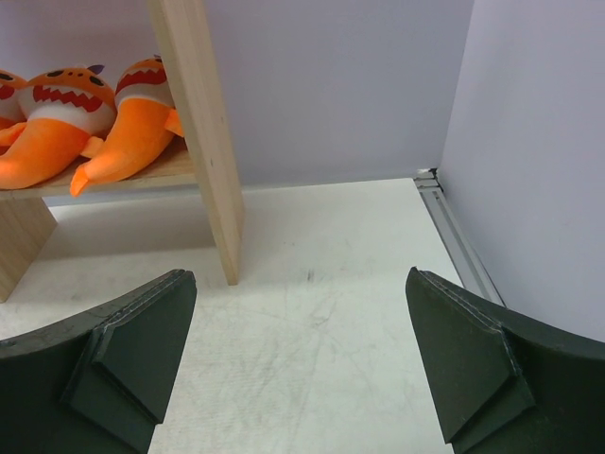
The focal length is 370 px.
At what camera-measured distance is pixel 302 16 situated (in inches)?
24.12

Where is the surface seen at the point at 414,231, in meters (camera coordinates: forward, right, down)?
(0.665, 0.204, 0.010)

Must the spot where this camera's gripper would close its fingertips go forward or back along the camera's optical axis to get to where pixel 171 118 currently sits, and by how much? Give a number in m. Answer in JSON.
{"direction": "forward", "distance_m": 0.317}

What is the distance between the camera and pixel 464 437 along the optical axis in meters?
0.10

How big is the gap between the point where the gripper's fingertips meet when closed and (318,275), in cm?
45.9

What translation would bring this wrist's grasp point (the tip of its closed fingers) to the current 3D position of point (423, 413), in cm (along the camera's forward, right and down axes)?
(28.3, 14.8, 20.2)

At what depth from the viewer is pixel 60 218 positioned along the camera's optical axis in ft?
2.51

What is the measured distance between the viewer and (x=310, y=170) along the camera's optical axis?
811 mm

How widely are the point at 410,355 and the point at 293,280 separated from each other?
0.685ft

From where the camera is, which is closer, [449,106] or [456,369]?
[456,369]

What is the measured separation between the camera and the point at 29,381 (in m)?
0.06

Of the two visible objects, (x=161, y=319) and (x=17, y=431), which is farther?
(x=161, y=319)

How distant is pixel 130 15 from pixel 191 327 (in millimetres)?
497

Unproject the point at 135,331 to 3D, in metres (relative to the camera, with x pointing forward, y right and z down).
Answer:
(0.099, -0.044, 0.028)

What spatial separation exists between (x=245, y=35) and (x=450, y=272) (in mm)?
520

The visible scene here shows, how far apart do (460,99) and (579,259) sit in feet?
1.25

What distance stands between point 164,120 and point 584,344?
1.564ft

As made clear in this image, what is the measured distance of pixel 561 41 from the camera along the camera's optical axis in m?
0.42

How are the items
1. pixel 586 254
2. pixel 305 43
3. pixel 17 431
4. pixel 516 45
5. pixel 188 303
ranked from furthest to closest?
pixel 305 43
pixel 516 45
pixel 586 254
pixel 188 303
pixel 17 431

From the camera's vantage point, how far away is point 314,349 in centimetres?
50.5

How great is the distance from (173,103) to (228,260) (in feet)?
0.77

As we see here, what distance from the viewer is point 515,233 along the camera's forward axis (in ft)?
1.77

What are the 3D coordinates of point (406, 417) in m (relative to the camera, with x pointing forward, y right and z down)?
(0.430, 0.123, 0.224)

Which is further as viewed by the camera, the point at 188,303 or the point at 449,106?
the point at 449,106

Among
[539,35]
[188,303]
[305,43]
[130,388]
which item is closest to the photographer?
[130,388]

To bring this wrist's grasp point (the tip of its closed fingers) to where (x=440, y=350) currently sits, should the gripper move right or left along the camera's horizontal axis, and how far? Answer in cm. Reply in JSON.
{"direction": "right", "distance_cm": 4.7}

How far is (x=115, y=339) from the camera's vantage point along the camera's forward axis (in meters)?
0.09
